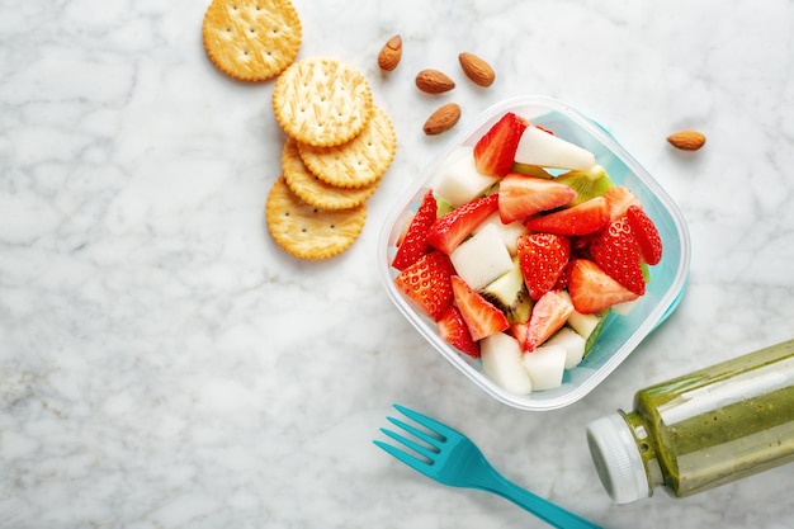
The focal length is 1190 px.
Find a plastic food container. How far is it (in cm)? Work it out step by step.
Position in the image: (614, 325)
Edge pixels: (502, 102), (609, 373)
Apparent size = √((609 − 502)² + (373 − 102)²) = 291 px
True size ≈ 13.7 cm
Depth = focal length × true size ÷ apparent size = 1190 × 13.7 ÷ 291 = 56.0 cm
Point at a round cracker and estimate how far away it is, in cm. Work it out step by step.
Position in the image: (322, 102)
Edge pixels: (273, 95), (372, 105)
Apparent size = √((372 − 273)² + (105 − 95)²) = 100 px
True size ≈ 4.8 cm
Depth = focal length × true size ÷ apparent size = 1190 × 4.8 ÷ 100 = 57.1 cm
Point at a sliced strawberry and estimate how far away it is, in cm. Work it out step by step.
Position in the image: (573, 218)
Edge pixels: (524, 225), (608, 212)
Apparent size = √((608 − 524)² + (225 − 212)²) = 85 px
True size ≈ 3.8 cm
Depth = focal length × true size ÷ apparent size = 1190 × 3.8 ÷ 85 = 53.2 cm
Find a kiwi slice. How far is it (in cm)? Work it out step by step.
Position in the image: (510, 294)
Edge pixels: (504, 273), (519, 322)
Apparent size = √((519 − 504)² + (322 − 273)²) = 51 px
True size ≈ 2.3 cm
Depth = focal length × true size ÷ apparent size = 1190 × 2.3 ÷ 51 = 53.7 cm
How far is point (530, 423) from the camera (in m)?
0.599
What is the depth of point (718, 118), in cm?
59.6
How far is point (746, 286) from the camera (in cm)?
59.6
